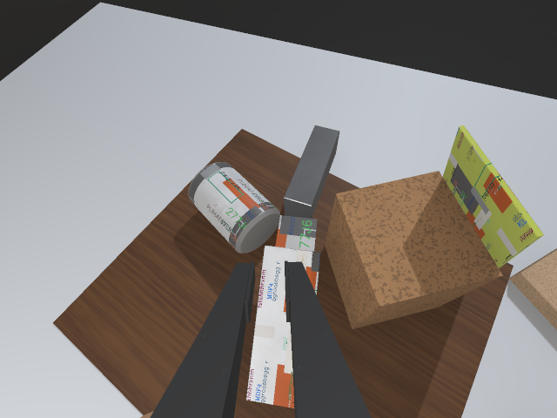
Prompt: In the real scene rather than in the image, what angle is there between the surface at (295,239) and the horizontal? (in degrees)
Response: 0

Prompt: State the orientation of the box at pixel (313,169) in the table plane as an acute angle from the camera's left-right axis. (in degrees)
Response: 69

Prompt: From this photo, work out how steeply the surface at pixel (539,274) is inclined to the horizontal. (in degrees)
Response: 0

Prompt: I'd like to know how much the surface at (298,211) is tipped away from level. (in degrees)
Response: 90

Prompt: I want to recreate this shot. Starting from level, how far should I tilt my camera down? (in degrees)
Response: 61

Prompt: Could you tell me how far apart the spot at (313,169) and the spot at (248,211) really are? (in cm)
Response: 11.3

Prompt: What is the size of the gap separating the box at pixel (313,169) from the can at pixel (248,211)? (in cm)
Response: 1.4

